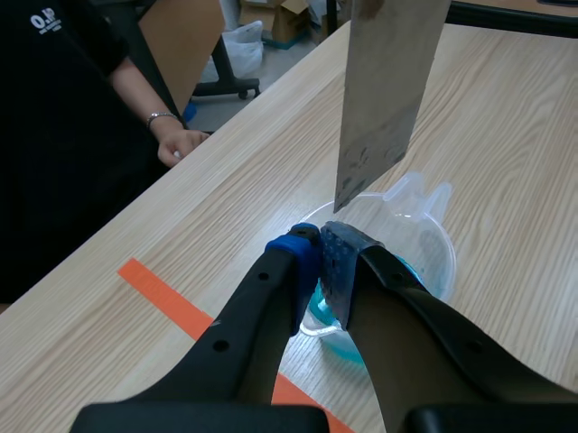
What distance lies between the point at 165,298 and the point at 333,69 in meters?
0.38

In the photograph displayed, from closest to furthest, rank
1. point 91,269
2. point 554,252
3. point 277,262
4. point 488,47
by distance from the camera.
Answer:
point 277,262 < point 554,252 < point 91,269 < point 488,47

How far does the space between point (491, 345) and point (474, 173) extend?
31.2 centimetres

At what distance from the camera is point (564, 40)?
1.471 feet

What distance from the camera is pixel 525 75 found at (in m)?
0.42

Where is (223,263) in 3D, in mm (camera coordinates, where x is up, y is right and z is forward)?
(-36, -61, 320)

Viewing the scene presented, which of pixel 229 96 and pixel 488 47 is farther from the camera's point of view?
pixel 229 96

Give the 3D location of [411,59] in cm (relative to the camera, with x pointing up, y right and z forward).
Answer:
(4.9, 3.6, 10.6)

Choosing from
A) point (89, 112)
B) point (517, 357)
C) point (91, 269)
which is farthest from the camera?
point (89, 112)

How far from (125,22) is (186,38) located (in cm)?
33.0

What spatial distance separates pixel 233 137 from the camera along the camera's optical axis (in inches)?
17.09

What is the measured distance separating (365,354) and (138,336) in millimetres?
246

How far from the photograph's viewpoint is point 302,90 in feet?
1.55

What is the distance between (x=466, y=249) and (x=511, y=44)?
342mm

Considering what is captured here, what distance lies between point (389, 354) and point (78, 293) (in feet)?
1.08

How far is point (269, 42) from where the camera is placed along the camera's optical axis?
79.03 inches

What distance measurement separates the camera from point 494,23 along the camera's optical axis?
0.51 meters

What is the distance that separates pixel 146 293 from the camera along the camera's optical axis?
31.3 cm

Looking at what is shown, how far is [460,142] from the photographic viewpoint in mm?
365

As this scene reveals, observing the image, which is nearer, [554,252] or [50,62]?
[554,252]

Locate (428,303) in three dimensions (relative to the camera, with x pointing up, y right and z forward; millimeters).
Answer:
(-17, 30, 77)

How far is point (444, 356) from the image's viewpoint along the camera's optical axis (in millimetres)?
65

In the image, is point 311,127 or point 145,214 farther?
point 311,127
